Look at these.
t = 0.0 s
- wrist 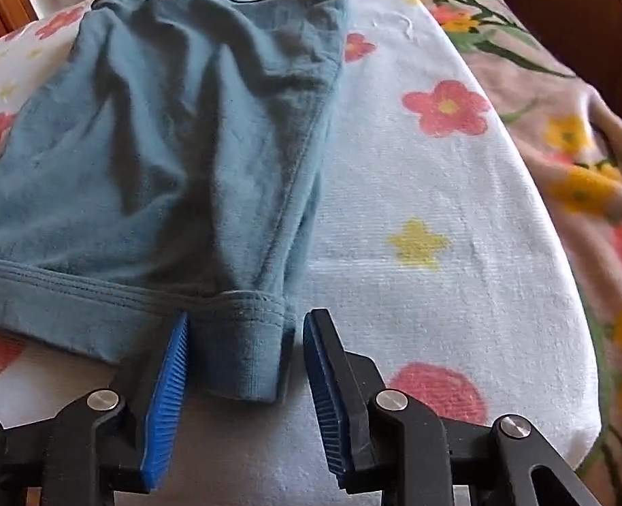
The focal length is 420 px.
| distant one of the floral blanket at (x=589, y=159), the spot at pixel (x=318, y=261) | The floral blanket at (x=589, y=159) |
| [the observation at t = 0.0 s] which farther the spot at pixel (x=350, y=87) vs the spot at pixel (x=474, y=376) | The spot at pixel (x=350, y=87) |
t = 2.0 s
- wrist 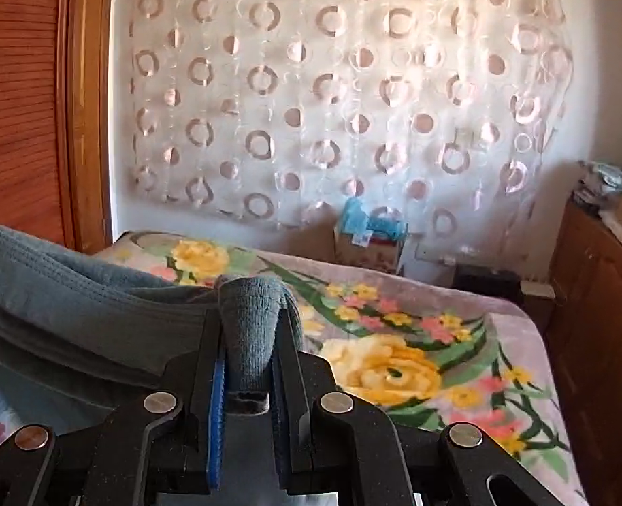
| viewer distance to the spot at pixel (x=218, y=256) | 56.6 inches |
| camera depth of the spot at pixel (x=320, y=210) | 82.7 inches |
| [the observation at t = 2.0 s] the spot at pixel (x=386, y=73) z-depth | 71.1 inches |
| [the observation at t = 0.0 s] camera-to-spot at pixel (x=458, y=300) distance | 5.7 inches |
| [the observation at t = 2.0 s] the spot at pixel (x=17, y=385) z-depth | 5.0 inches |
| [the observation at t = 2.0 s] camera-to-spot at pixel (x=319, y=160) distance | 79.1 inches |
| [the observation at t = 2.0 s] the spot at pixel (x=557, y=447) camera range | 31.6 inches |
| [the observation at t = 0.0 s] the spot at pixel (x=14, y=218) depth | 6.5 inches |
